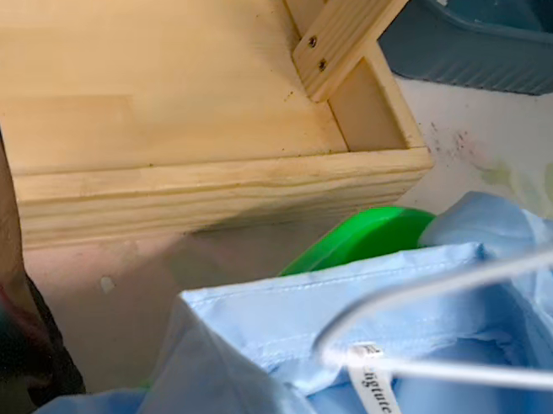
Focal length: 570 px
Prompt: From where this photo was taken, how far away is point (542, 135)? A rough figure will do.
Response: 26 in

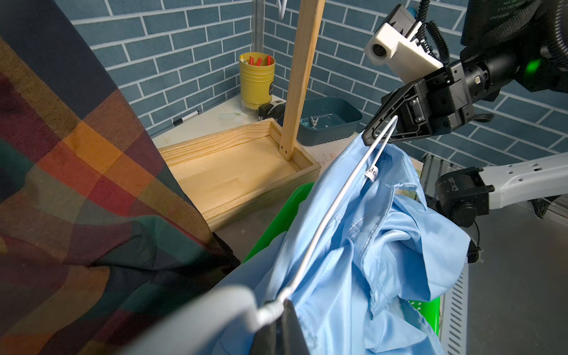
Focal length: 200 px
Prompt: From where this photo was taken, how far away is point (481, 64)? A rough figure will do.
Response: 9 in

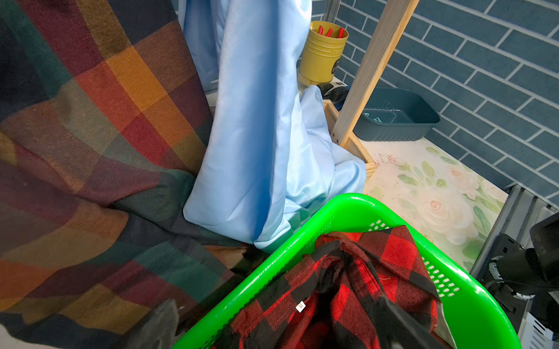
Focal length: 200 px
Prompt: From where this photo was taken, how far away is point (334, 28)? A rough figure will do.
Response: 24 in

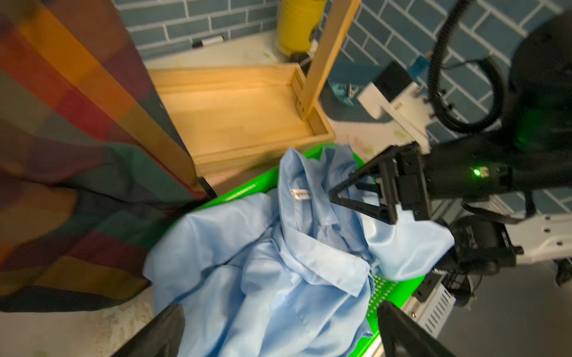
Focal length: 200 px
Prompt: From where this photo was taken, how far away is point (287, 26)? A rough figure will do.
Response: 21 in

